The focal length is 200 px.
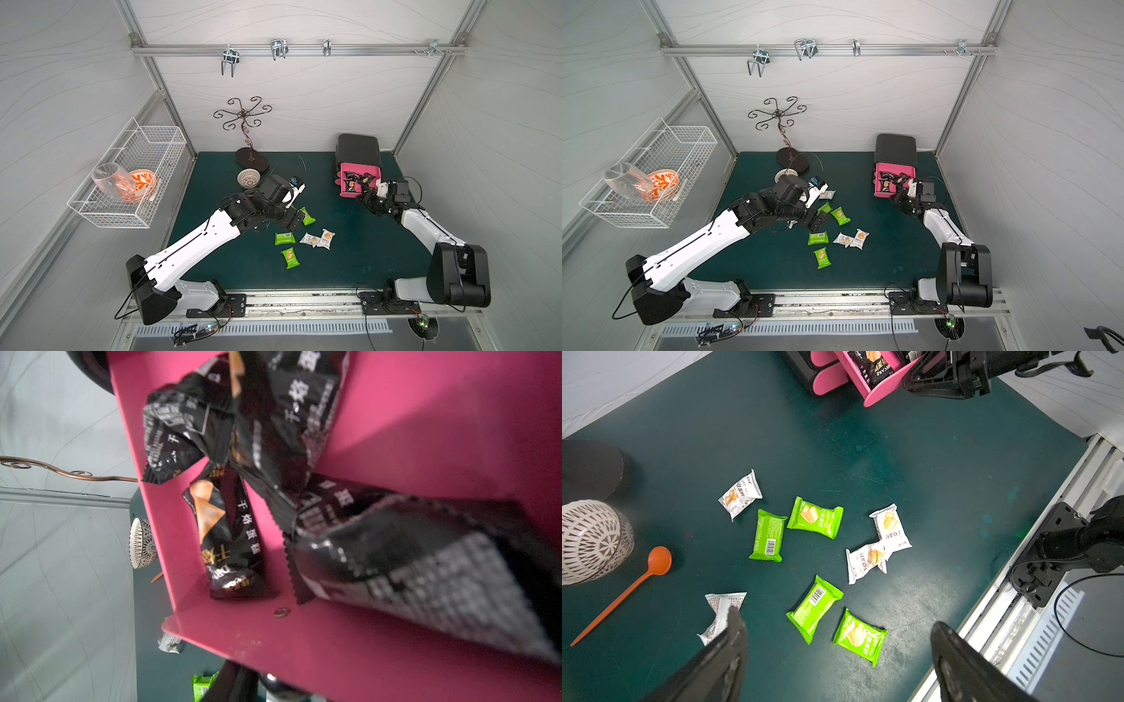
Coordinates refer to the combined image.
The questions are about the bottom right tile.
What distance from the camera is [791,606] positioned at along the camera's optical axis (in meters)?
0.318

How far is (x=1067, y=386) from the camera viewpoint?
42.5cm

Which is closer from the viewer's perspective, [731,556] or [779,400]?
[731,556]

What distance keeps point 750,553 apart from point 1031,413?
2.149ft

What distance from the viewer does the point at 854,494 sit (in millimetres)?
372

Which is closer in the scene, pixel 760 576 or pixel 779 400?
pixel 760 576

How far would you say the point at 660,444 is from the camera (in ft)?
1.225

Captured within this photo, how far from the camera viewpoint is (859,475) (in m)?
0.382

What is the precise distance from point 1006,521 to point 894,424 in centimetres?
28.2

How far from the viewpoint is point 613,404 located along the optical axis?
376mm

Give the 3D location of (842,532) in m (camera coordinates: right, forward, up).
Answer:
(0.005, 0.353, -0.019)

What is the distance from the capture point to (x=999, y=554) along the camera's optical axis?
359 millimetres

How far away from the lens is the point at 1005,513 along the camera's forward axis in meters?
0.379

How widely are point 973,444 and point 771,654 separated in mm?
526

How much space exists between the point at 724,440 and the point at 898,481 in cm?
34.8

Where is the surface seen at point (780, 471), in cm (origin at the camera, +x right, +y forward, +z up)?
(-11.3, 37.4, 8.7)

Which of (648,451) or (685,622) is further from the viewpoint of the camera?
(648,451)

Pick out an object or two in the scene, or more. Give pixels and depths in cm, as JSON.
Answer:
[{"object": "desk", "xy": [905, 594], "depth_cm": 33.3}]
